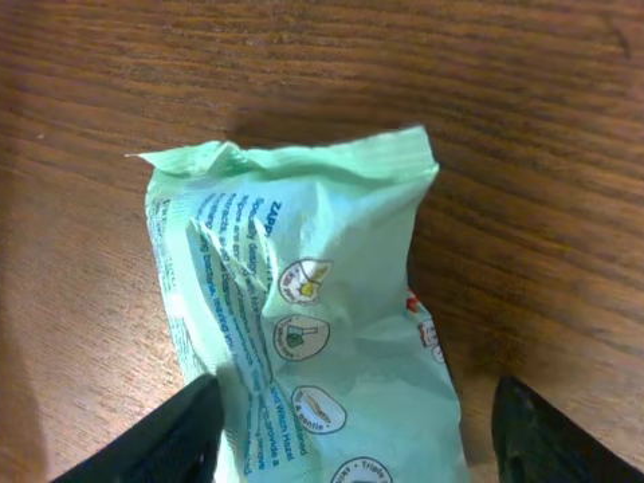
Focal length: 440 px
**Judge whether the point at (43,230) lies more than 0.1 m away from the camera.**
Yes.

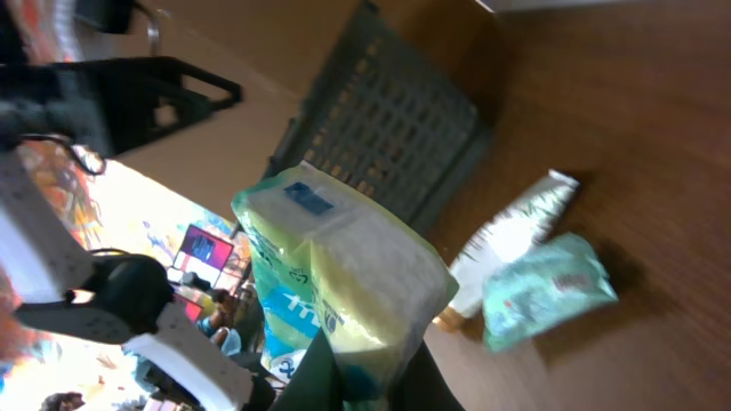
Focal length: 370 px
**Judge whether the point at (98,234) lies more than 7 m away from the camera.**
No.

